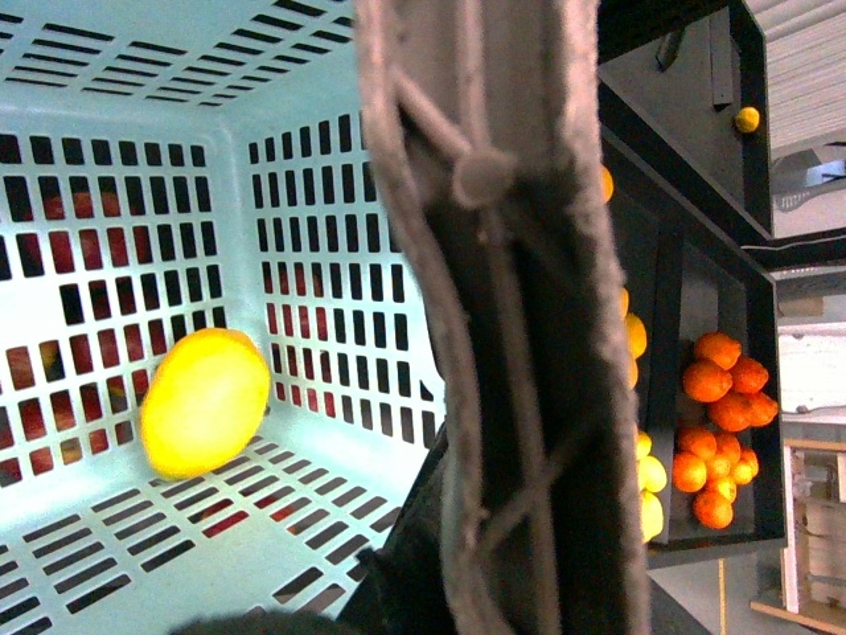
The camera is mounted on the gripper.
the lemon span across (mm)	64
real length of the lemon (mm)	90
lens-to-basket distance (mm)	261
